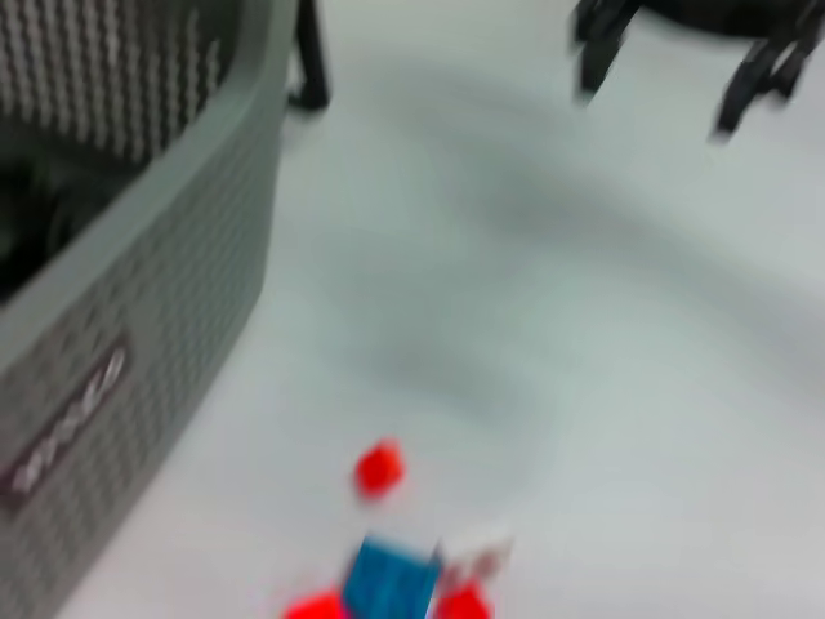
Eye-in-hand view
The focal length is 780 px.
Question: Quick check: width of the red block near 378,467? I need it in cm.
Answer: 2.5 cm

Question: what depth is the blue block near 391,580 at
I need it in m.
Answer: 0.297 m

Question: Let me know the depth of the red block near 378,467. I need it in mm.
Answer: 325 mm

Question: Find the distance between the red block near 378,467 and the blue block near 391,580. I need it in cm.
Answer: 4.7 cm

